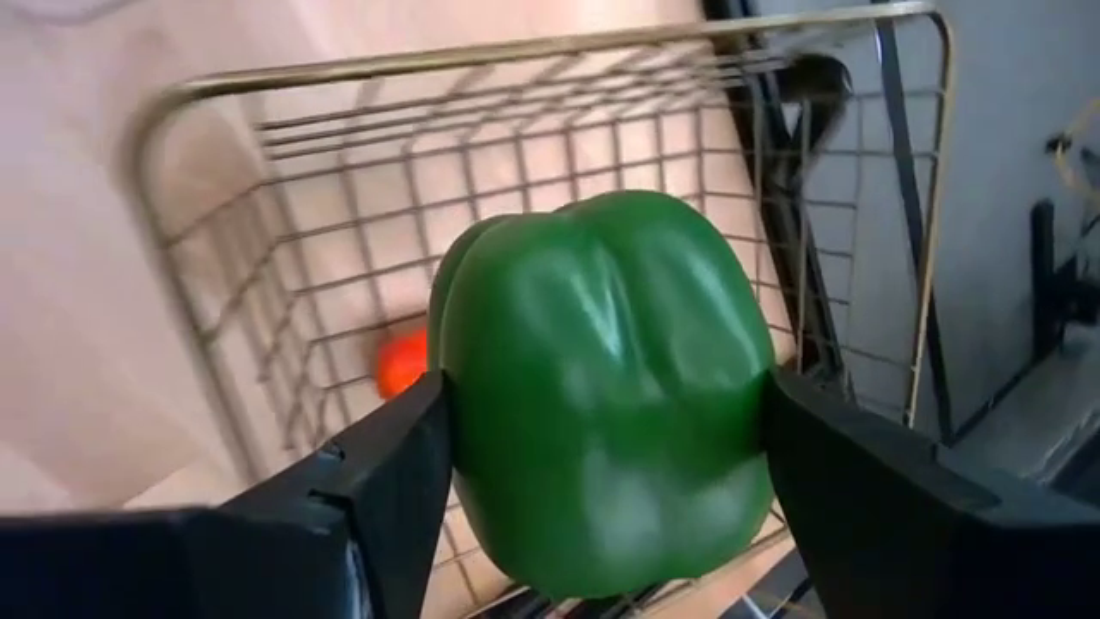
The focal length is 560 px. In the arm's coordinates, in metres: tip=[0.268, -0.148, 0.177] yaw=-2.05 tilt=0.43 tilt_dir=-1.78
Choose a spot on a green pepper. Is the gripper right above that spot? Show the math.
Green pepper: at (600, 387)
Spot straight below the gripper: (603, 403)
Offset right in the picture: about -0.007 m
Offset up in the picture: about 0.009 m
Picture right, in the arm's axes = (cos(yaw), sin(yaw)) = (cos(-2.05), sin(-2.05)) = (-0.461, -0.887)
Picture up, in the arm's axes = (-sin(yaw), cos(yaw)) = (0.887, -0.461)
Move = offset right * picture right + offset up * picture up = -0.007 * (-0.461, -0.887) + 0.009 * (0.887, -0.461) = (0.011, 0.002) m
Target = tip + move = (0.268, -0.148) + (0.011, 0.002) = (0.279, -0.146) m
Length of the move = sqrt(0.011^2 + 0.002^2) = 0.011 m
Lined up (within 0.02 m)? 0.011 < 0.02, so yes
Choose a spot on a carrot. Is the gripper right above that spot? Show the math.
Carrot: at (401, 360)
Spot straight below the gripper: (603, 403)
Offset right in the picture: about -0.015 m
Offset up in the picture: about -0.039 m (measured in the arm's xy plane; from this camera angle, the point appears above the landing spot)
Picture right, in the arm's axes = (cos(yaw), sin(yaw)) = (cos(-2.05), sin(-2.05)) = (-0.461, -0.887)
Picture up, in the arm's axes = (-sin(yaw), cos(yaw)) = (0.887, -0.461)
Move = offset right * picture right + offset up * picture up = -0.015 * (-0.461, -0.887) + (-0.039) * (0.887, -0.461) = (-0.028, 0.031) m
Target = tip + move = (0.268, -0.148) + (-0.028, 0.031) = (0.240, -0.117) m
Length of the move = sqrt((-0.028)^2 + 0.031^2) = 0.042 m
Lined up (within 0.02 m)? 0.042 >= 0.02, so no
